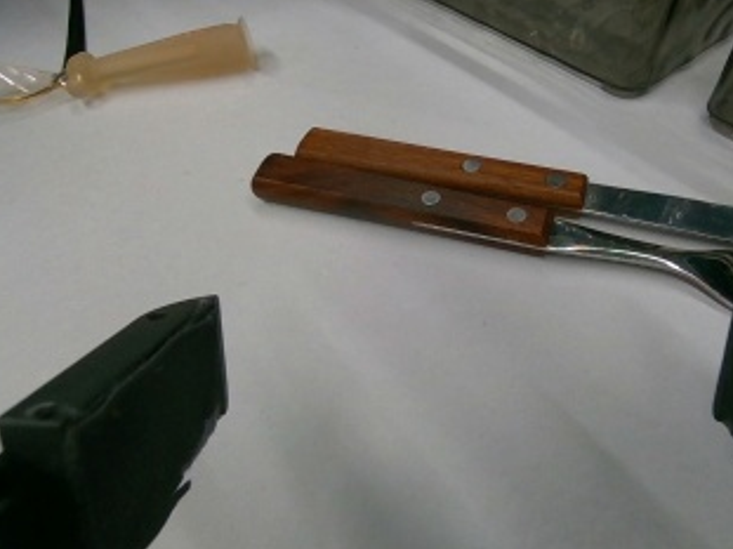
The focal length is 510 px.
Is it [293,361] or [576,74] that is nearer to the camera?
[293,361]

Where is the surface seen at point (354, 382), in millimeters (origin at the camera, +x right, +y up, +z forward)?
(-3, -28, 132)

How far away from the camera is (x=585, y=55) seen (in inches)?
7.49

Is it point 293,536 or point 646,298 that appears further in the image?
point 646,298

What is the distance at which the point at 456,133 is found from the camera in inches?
7.35

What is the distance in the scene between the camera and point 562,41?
0.20 m

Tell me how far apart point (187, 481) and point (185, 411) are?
0.06 metres

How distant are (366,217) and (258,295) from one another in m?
0.04

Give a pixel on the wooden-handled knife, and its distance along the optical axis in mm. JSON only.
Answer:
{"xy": [576, 196], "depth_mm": 148}

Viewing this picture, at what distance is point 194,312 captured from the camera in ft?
0.26

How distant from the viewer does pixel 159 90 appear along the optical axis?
231 millimetres

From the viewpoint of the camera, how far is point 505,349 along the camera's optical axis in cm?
13.1

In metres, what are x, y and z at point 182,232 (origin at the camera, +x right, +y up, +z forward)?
(-0.060, 0.014, 0.175)

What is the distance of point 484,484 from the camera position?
0.367 feet

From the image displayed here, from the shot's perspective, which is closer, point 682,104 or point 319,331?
point 319,331

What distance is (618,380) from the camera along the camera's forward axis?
0.12 meters

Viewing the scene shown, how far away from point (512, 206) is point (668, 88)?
0.317ft

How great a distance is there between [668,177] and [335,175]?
0.356ft
